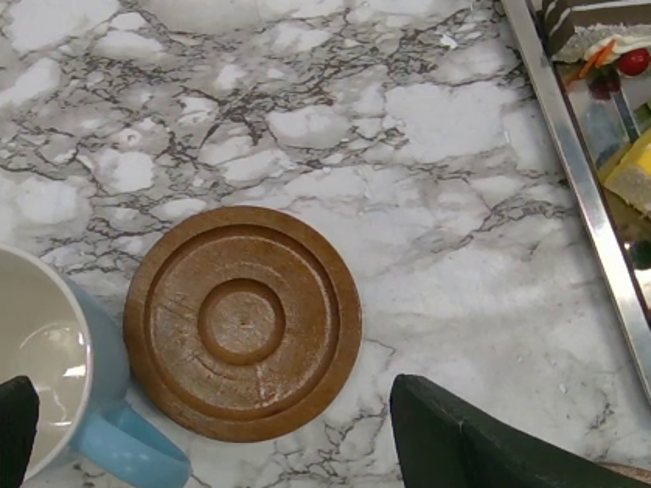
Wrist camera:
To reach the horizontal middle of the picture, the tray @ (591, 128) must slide left.
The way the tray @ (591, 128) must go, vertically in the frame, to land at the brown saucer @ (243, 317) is down.
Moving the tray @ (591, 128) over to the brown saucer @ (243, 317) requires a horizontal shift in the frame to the left.
